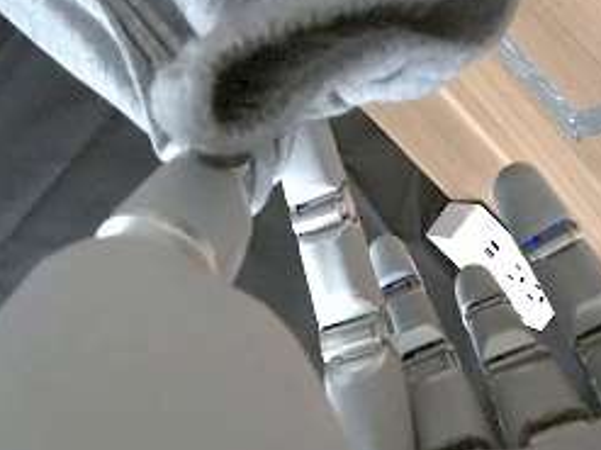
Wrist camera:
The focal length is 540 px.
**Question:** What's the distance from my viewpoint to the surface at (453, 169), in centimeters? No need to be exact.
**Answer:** 54 cm

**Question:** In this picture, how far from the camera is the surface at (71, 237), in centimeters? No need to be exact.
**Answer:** 55 cm

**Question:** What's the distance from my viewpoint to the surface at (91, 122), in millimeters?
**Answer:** 557 mm

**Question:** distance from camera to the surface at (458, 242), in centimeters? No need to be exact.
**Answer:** 55 cm

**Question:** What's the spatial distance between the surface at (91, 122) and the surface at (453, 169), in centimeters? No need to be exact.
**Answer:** 36 cm

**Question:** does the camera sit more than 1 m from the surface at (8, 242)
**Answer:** nope

